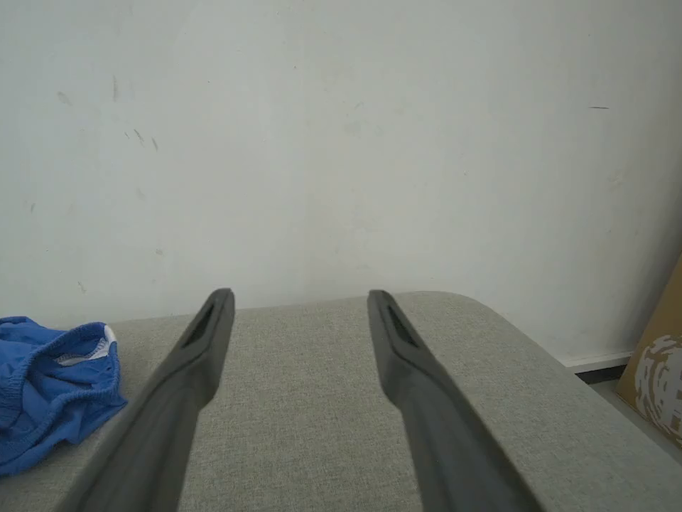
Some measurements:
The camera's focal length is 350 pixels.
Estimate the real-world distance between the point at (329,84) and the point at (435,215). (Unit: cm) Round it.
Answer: About 26 centimeters, straight-line.
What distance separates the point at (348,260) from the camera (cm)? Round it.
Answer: Close to 57 centimeters.
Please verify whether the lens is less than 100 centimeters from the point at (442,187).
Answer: yes
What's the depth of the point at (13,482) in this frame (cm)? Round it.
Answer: Depth: 20 centimeters.
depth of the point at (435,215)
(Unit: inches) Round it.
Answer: Looks like 22 inches.
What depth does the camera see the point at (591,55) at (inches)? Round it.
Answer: About 20 inches.
